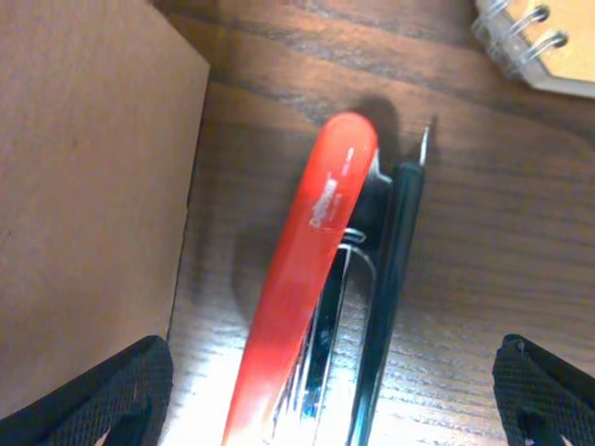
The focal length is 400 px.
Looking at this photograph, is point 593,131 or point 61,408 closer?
point 61,408

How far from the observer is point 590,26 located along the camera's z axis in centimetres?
10.0

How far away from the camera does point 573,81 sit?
0.337 feet

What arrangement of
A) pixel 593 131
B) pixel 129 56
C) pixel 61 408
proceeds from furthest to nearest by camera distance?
pixel 593 131 → pixel 129 56 → pixel 61 408

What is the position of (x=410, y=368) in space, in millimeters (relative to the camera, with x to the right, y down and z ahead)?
(35, 45, 122)

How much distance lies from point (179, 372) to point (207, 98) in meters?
0.090

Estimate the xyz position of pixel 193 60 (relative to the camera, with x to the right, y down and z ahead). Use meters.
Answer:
(-0.030, -0.048, 0.120)

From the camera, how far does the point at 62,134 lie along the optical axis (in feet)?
0.247

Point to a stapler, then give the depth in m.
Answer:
(308,273), 0.106 m

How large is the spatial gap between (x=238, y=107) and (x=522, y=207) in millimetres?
93

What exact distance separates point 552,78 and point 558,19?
1.5 centimetres

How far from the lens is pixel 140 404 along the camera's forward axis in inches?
3.43

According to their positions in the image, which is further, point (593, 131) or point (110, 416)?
point (593, 131)

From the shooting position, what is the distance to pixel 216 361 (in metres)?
0.132

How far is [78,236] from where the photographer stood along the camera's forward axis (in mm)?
85

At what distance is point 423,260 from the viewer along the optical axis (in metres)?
0.121

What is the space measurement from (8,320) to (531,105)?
0.137m

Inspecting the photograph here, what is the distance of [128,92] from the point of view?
92mm
